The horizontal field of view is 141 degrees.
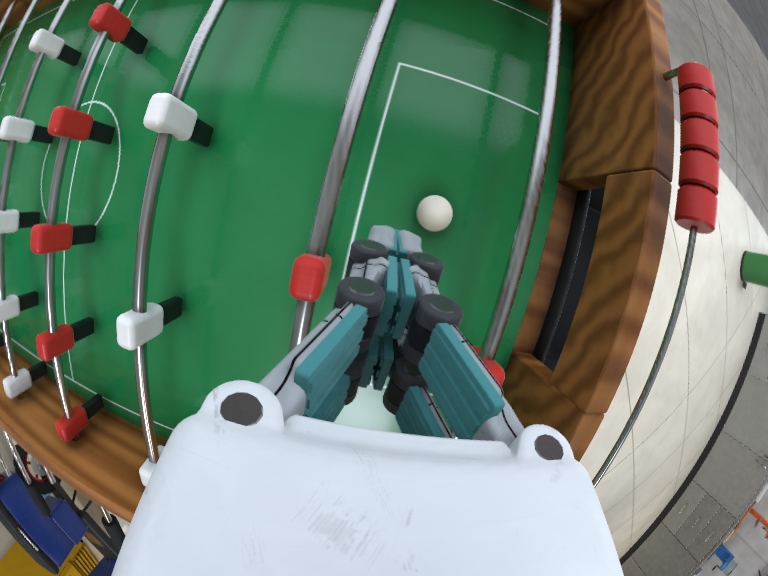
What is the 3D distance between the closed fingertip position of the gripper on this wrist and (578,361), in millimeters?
190

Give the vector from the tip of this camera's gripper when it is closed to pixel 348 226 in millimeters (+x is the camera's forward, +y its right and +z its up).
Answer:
(146, -34, 58)

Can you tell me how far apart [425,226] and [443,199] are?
0.097 ft

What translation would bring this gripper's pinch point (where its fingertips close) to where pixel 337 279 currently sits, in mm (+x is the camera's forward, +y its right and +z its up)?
(155, -46, 8)

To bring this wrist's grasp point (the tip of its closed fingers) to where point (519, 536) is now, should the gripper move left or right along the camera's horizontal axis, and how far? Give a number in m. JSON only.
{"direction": "right", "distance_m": 0.021}

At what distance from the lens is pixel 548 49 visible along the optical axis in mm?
193

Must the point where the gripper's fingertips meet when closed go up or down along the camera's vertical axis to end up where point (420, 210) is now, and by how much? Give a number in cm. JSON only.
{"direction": "up", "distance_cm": 6.9}

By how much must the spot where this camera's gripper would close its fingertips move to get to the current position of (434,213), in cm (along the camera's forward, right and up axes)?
(11.6, 4.4, 6.4)

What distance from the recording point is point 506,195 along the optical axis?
299 mm

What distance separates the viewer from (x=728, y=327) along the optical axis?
1353mm

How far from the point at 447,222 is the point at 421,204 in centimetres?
2.8

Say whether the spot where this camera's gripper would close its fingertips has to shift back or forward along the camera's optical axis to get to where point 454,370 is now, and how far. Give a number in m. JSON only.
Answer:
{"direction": "back", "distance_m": 0.070}

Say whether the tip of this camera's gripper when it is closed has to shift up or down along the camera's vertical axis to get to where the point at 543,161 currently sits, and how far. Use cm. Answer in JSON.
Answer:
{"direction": "up", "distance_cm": 9.8}

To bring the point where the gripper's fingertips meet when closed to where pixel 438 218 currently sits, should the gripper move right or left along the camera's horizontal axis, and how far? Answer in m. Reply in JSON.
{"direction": "right", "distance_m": 0.047}

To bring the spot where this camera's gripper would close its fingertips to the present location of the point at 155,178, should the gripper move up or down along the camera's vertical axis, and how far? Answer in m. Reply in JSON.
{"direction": "up", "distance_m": 0.086}

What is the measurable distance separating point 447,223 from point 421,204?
0.03m

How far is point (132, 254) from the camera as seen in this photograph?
27.9 centimetres

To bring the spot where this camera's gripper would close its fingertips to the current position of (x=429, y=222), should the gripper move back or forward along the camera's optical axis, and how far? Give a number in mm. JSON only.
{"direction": "forward", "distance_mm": 122}

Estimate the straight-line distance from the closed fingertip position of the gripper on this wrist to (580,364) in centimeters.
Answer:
18.9

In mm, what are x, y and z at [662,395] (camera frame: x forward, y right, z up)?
(1361, 1789, -691)
